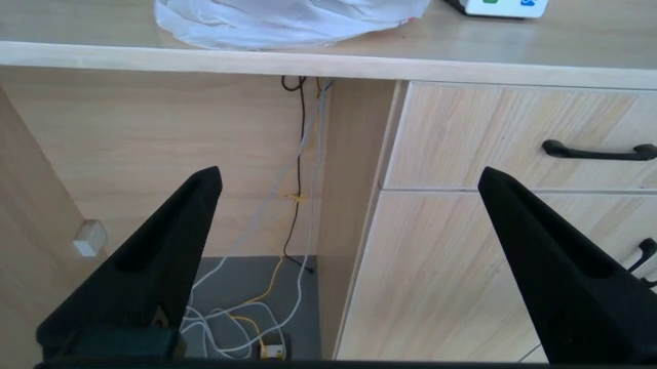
1. The spot at [373, 15] and the spot at [299, 231]: which is further from the camera? Tell me briefly.
I'd go with the spot at [299, 231].
2. From the camera's point of view, is the spot at [617, 109] more than 7 inches away?
Yes.
3. The spot at [131, 226] and the spot at [298, 54]: which of them is farther from the lens? Tell me briefly.
The spot at [131, 226] is further away.
4. Say the depth of the spot at [275, 354]. Round it. Tell me briefly.
It's about 41 inches away.
5. How far does the spot at [409, 27] lie from the point of view of this shot? Round it. Tell me briefly.
Approximately 13 inches.
6. Quick check: how far is the spot at [373, 15] from the spot at [298, 54]? Round it. Tell me briefly.
They're about 3 inches apart.
